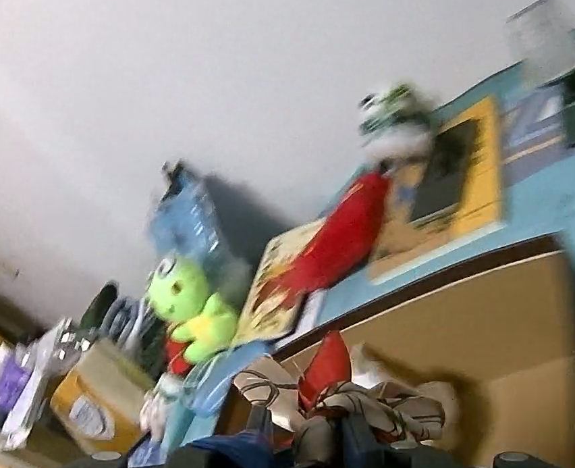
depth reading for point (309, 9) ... 60.8 cm
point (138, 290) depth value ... 128.2 cm
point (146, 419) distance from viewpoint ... 78.8 cm
